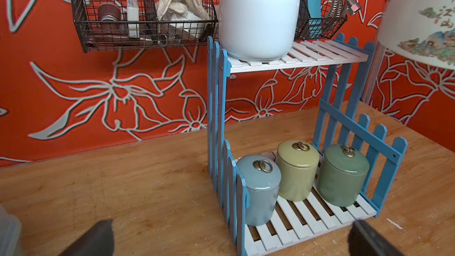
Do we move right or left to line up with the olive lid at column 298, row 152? right
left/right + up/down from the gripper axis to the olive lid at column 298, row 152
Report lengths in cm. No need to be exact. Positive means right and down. (13, 20)
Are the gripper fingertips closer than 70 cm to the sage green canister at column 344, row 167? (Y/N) Y
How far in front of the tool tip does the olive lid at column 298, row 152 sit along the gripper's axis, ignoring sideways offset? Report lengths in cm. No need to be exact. 29
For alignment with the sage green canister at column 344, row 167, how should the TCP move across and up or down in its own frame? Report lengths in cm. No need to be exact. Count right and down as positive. (21, 21)
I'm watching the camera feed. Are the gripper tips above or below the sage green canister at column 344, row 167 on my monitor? below
